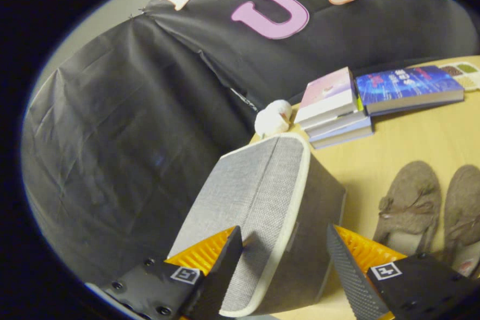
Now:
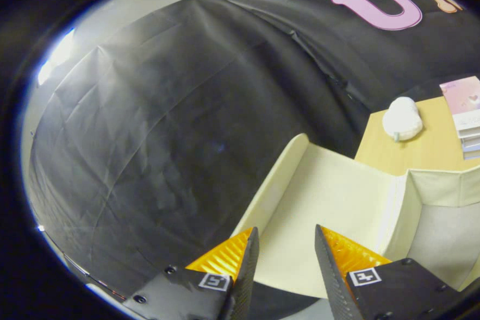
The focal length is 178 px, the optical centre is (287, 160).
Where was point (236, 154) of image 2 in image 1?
[142, 159]
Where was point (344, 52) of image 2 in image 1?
[239, 65]
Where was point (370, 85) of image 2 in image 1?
[262, 92]
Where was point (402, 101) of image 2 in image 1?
[274, 105]
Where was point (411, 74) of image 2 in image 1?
[299, 78]
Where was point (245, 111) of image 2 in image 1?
[149, 125]
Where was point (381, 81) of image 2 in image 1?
[272, 88]
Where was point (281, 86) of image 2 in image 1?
[179, 101]
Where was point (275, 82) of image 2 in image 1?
[175, 98]
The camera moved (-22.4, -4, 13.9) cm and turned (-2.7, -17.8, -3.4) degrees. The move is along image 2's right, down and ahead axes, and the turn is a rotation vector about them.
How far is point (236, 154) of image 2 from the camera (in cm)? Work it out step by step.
In image 1: (142, 159)
Lens distortion: too large to triangulate
Depth ≈ 55.5 cm
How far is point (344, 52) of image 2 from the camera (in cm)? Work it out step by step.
In image 1: (239, 65)
Lens distortion: too large to triangulate
Depth ≈ 62.9 cm
